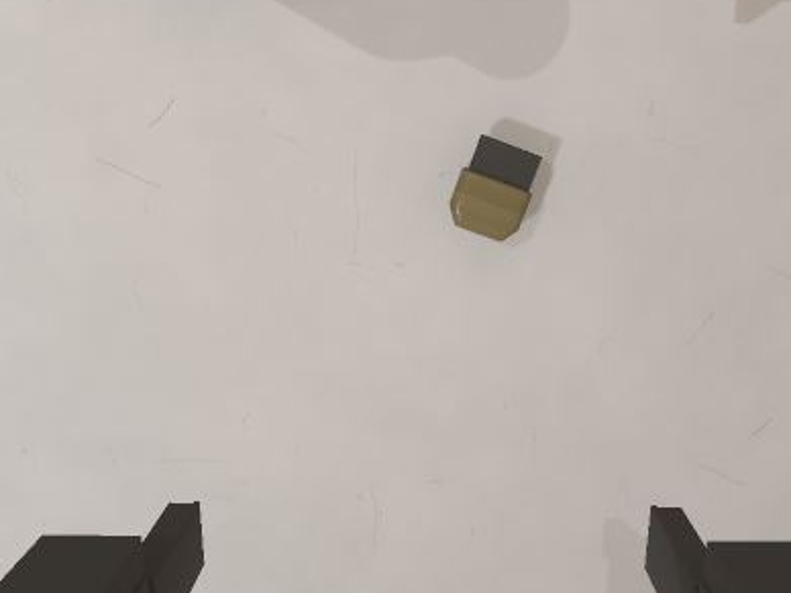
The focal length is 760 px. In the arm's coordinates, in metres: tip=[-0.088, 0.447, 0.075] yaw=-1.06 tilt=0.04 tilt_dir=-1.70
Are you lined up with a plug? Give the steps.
Plug: pixel (494, 190)
Going straight down, the gripper lands at: (414, 286)
Offset right in the image ≈ 0.029 m
Offset up in the image ≈ 0.039 m
Image right, in the arm's axes = (cos(yaw), sin(yaw)) = (cos(-1.06), sin(-1.06)) = (0.489, -0.872)
Image up, in the arm's axes = (-sin(yaw), cos(yaw)) = (0.872, 0.489)
Move = offset right × image right + offset up × image up = 0.029 × (0.489, -0.872) + 0.039 × (0.872, 0.489) = (0.048, -0.006) m
New position = tip + move = (-0.088, 0.447) + (0.048, -0.006) = (-0.040, 0.441) m
Distance to move = √(0.048² + (-0.006)²) = 0.048 m
Lined up (within 0.02 m)? 0.048 ≥ 0.02, so no
